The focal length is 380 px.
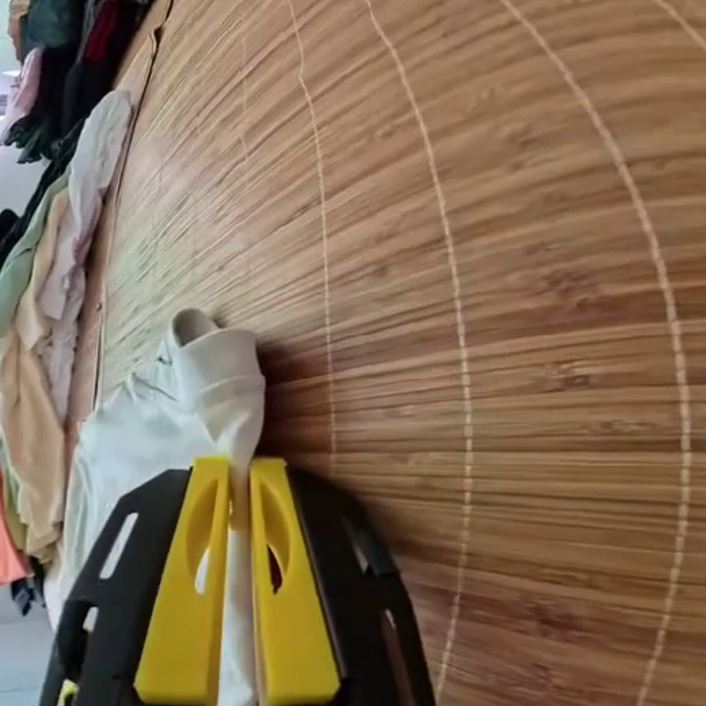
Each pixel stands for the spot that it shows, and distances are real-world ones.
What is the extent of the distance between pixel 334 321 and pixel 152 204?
30.9 cm

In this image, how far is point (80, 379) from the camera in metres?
0.488

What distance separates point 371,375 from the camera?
15.4cm

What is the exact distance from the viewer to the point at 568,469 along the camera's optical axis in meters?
0.102

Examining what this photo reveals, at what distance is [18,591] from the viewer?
513mm

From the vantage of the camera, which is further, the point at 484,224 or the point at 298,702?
the point at 484,224

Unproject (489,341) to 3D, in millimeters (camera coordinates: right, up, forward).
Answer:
(45, 6, 127)

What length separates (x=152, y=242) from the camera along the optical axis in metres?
0.340

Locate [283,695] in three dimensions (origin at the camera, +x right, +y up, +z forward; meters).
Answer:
(-0.008, -0.055, 0.045)

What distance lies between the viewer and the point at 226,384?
0.517 ft

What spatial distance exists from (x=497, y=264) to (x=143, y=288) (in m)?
0.321

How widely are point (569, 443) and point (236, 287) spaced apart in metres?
0.191

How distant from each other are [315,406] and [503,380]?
0.082 metres

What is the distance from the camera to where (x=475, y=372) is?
0.419ft

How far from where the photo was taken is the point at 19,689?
659mm

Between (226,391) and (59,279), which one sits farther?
(59,279)

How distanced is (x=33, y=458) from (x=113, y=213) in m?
0.446

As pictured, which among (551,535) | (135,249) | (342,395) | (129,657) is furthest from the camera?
(135,249)

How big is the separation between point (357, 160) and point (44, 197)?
2.070 ft

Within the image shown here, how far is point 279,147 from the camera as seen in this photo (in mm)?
228

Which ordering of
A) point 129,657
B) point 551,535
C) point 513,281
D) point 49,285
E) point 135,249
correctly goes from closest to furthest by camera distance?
1. point 129,657
2. point 551,535
3. point 513,281
4. point 135,249
5. point 49,285

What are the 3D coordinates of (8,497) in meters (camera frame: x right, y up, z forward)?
(-0.659, -0.237, 0.491)

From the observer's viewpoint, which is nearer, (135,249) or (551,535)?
(551,535)
